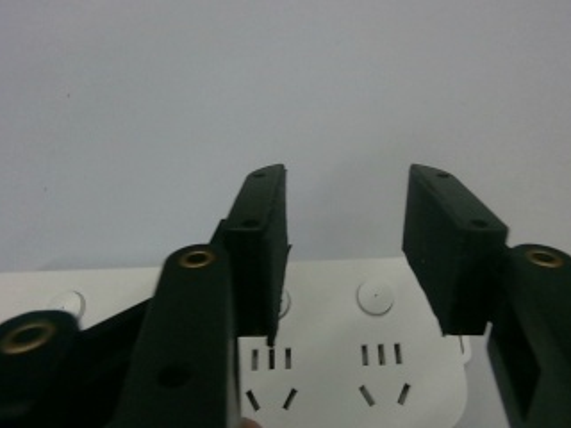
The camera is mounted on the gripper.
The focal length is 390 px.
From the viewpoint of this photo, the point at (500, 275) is 76 mm away.
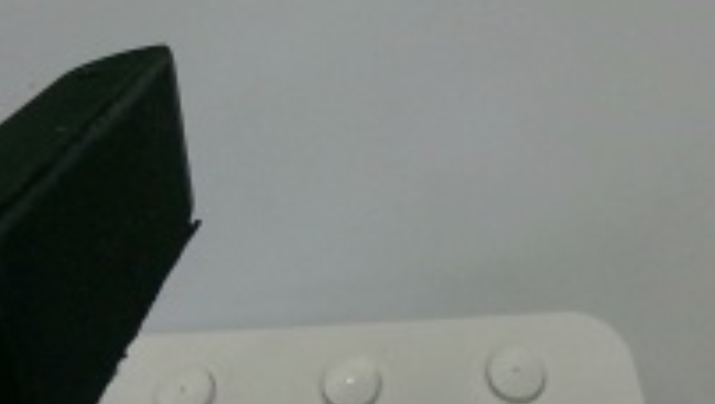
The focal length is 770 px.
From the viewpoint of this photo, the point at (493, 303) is 247 mm away.
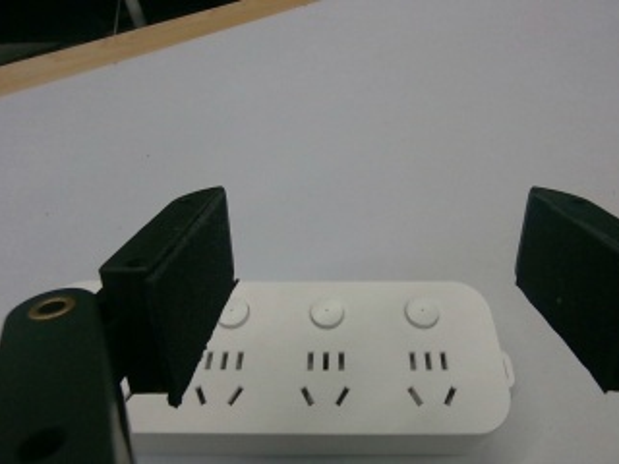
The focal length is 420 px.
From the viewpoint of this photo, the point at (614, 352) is 74 mm away.
